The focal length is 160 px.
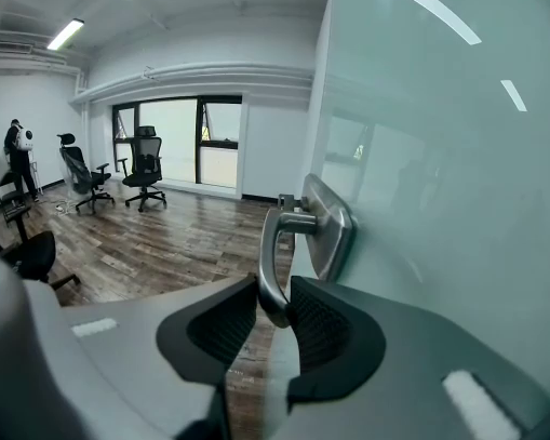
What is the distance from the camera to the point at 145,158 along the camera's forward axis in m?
2.076

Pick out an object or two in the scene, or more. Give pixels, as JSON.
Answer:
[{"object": "person", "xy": [17, 156]}]

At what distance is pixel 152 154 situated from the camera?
2098 millimetres

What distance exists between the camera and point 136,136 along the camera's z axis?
190.2 cm

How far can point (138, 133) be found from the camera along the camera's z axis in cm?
192.0
